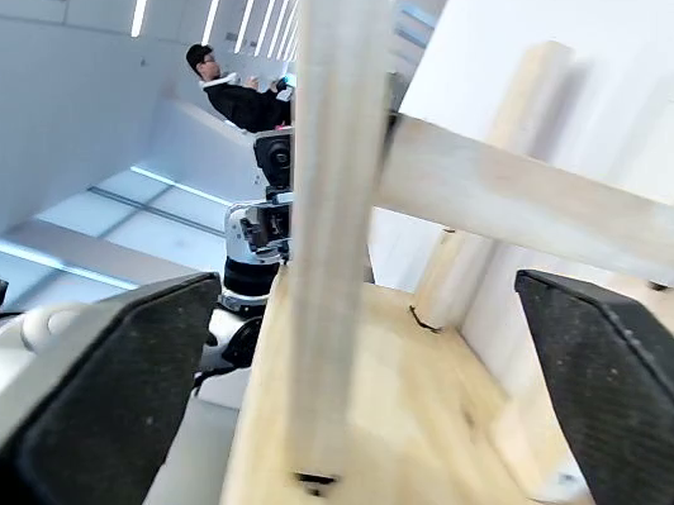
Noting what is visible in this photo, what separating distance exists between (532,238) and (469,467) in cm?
10.3

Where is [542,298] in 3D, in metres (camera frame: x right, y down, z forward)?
(0.048, 0.011, 0.086)

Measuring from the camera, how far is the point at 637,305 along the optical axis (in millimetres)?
67

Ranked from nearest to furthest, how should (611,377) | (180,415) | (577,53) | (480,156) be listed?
1. (611,377)
2. (180,415)
3. (480,156)
4. (577,53)

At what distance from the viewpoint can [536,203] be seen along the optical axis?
12.4 centimetres

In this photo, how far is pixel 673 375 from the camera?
0.052 meters

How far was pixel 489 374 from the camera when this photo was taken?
0.248 metres

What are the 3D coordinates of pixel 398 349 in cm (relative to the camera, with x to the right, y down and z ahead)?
(4.1, 6.4, 24.9)

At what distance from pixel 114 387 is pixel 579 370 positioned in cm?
8.1

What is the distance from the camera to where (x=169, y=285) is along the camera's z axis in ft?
0.279

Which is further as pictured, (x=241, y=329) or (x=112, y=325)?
(x=241, y=329)

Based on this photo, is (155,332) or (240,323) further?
(240,323)

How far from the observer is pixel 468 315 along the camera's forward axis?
0.979 feet

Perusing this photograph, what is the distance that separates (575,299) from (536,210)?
6.0 cm

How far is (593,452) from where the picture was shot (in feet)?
0.210

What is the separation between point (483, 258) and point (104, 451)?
0.273 meters

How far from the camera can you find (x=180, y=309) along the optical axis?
0.085 m

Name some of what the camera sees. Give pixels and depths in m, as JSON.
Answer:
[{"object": "crossbar", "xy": [532, 205], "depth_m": 0.124}]
